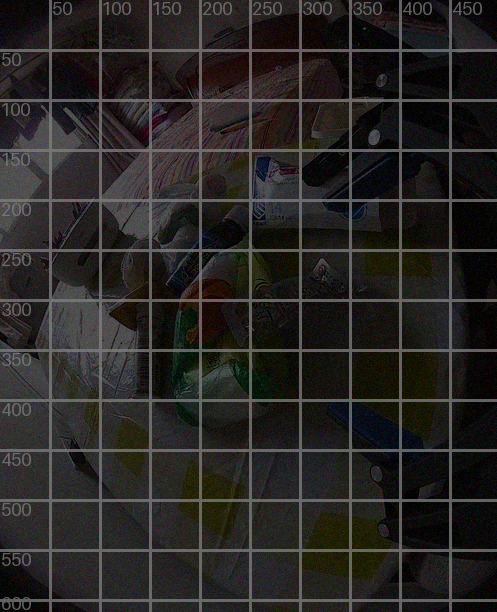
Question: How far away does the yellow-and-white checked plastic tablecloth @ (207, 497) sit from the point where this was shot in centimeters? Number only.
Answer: 13.7

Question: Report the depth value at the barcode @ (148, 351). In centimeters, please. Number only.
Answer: 20.6

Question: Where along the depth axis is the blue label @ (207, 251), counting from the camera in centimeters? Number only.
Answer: 20.7

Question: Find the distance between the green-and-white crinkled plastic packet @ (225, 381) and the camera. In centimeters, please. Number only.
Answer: 14.0

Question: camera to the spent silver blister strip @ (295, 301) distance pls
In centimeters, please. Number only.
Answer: 15.4

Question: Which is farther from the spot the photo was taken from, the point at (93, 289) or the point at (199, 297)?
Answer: point at (93, 289)

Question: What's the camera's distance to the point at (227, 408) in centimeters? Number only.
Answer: 14.0

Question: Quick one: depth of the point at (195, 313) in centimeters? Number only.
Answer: 16.1

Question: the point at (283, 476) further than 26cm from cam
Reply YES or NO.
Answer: NO.

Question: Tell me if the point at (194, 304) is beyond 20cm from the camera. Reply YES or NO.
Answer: NO.

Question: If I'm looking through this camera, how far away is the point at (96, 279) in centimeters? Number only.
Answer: 44.5

